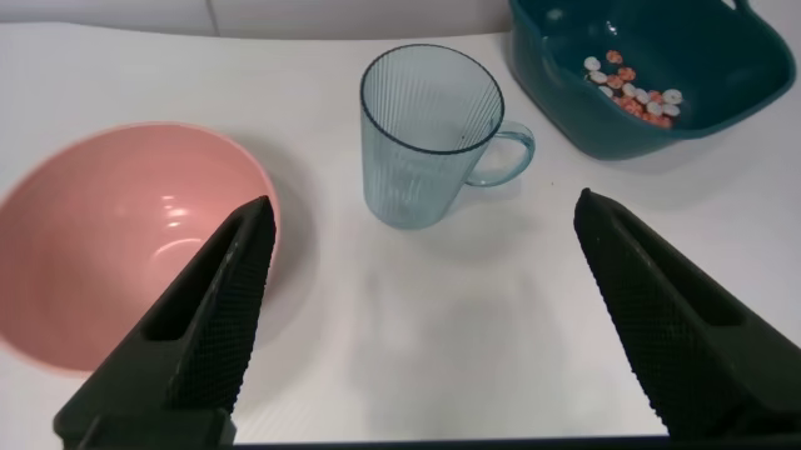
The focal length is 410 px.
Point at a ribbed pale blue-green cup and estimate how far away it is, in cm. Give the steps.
Pixel: (432, 99)
Edge pixels: (363, 165), (497, 87)
Apparent span = √((497 - 363)² + (165 - 87)²) = 155 px
Physical span ≈ 9.6 cm
Distance = focal length × physical span / apparent span = 410 × 9.6 / 155 = 25.4 cm
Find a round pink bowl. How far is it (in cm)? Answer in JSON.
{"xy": [113, 214], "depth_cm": 26.0}
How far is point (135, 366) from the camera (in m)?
0.07
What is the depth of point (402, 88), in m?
0.27
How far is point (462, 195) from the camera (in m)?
0.34
